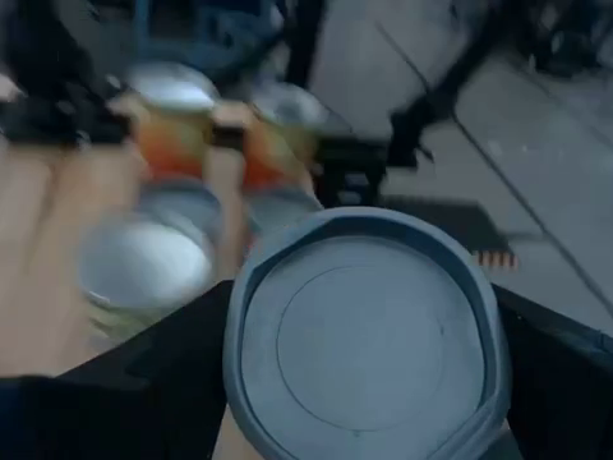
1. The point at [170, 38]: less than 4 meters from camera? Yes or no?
Yes.
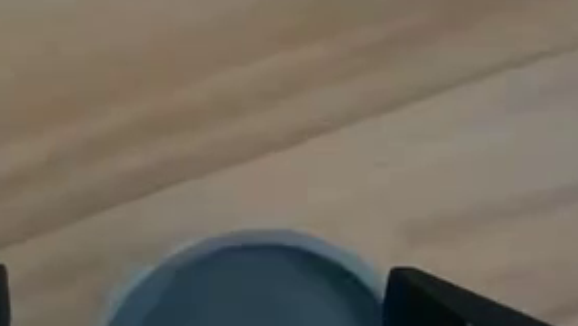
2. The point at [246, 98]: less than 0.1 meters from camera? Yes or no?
No.
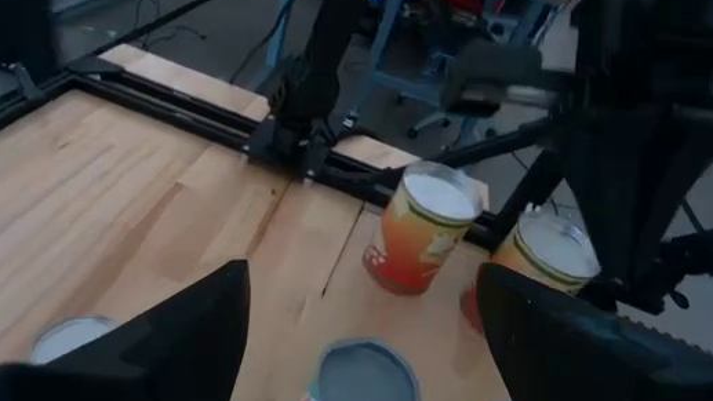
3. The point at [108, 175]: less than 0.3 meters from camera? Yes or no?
No.
